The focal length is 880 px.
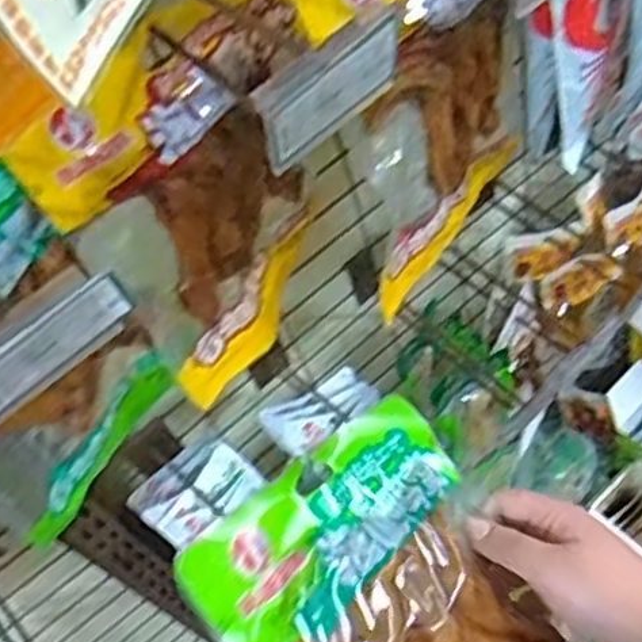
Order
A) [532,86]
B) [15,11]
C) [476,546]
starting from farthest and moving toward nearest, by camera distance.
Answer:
[532,86], [476,546], [15,11]

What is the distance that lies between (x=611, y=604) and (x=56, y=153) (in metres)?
0.33

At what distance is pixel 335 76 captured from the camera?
13.33 inches

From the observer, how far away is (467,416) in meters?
0.75

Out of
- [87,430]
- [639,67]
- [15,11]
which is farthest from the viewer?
[639,67]

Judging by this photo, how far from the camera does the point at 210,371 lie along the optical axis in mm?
570

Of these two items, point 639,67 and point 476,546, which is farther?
point 639,67

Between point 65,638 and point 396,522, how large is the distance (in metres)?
0.60

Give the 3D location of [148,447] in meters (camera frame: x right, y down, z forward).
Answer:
(-0.129, 0.100, 0.708)

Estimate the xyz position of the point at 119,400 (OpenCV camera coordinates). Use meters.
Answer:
(-0.117, 0.050, 0.560)

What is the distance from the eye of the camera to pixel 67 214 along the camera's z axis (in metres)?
0.45

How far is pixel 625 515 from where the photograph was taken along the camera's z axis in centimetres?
118.0

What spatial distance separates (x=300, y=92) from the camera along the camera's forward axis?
0.33 metres

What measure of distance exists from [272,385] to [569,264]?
0.908ft

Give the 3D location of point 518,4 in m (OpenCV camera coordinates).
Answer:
(0.114, -0.177, 0.518)

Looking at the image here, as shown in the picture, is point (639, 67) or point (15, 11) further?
point (639, 67)

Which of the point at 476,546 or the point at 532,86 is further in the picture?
the point at 532,86

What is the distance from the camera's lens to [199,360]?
564 millimetres

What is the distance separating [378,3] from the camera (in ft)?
1.44

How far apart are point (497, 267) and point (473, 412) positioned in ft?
0.46

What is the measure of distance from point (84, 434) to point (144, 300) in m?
0.09

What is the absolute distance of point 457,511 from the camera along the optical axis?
44.3 centimetres

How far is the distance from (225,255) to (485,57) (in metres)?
0.19
